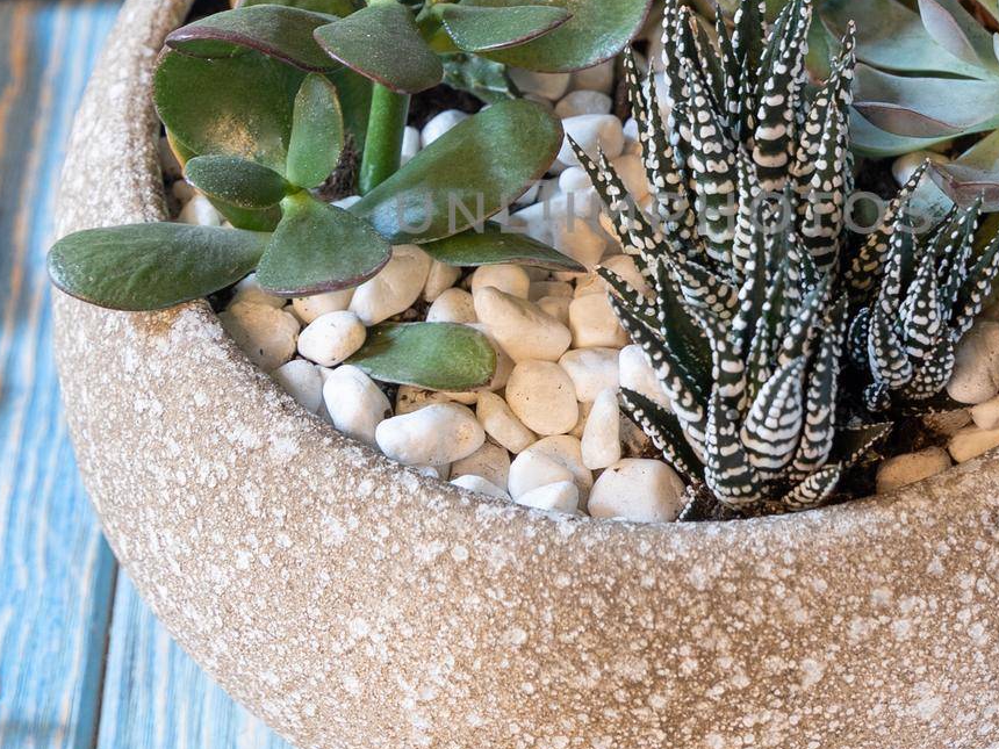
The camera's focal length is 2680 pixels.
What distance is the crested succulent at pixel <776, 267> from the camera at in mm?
493
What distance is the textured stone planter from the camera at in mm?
485
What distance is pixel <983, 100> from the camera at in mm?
541
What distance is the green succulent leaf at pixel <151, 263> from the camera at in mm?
509
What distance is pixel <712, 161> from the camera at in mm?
505
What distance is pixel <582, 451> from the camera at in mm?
537
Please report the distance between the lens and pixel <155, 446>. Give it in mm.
516
